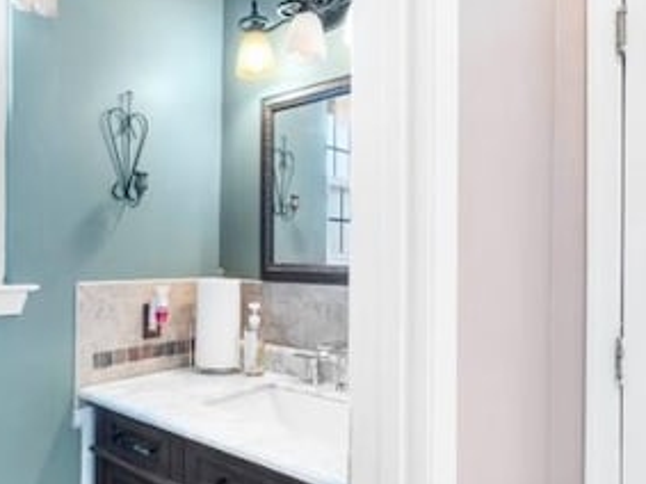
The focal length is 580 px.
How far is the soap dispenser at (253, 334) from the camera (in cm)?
195.5
